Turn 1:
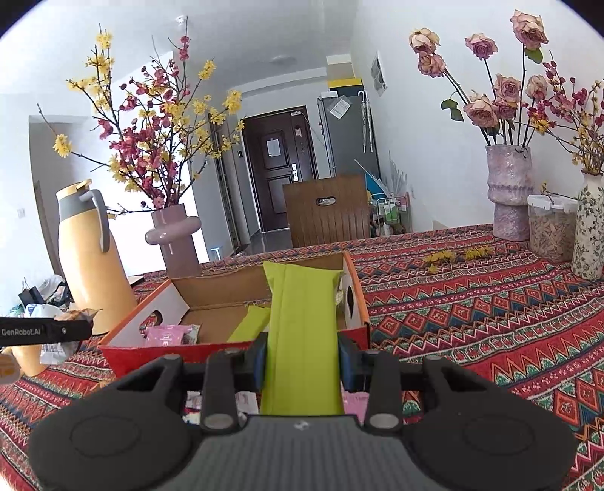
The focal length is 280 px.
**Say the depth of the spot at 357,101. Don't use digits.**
Two hundred sixty-eight centimetres.

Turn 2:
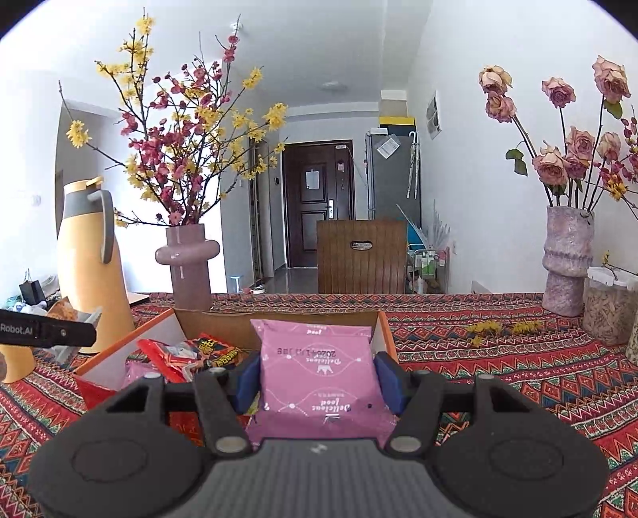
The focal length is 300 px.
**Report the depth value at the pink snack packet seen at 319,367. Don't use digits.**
Twelve centimetres.

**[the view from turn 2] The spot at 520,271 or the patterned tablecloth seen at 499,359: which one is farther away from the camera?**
The spot at 520,271.

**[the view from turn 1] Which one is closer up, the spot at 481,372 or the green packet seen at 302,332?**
The green packet seen at 302,332.

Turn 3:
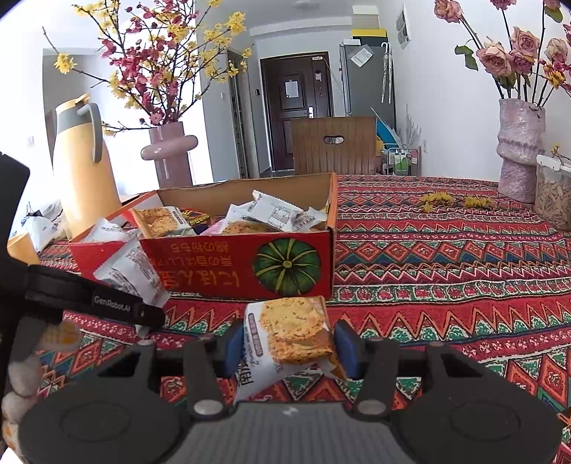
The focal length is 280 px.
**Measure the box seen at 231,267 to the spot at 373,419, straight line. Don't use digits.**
Twenty-one centimetres.

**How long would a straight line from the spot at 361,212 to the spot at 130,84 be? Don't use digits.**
Fifty-four centimetres.

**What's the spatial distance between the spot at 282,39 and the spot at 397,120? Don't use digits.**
Two hundred sixty-seven centimetres.

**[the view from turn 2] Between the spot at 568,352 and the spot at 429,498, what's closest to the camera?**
The spot at 429,498.

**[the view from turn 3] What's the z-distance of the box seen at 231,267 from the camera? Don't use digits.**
Twenty-four centimetres.

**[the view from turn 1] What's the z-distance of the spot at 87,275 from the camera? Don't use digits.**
Forty-three centimetres.

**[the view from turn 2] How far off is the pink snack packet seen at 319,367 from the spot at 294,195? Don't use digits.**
Four hundred ninety-three centimetres.

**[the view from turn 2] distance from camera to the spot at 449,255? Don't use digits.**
One hundred ninety-five centimetres.

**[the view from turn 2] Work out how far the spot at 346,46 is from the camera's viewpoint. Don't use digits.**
Two hundred twenty-four centimetres.

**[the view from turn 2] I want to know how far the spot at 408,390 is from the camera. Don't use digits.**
Nine centimetres.

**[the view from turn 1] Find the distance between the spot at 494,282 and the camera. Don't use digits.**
Forty centimetres.

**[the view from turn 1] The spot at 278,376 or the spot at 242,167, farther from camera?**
The spot at 242,167.

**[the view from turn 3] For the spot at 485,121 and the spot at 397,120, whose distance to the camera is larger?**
The spot at 397,120.

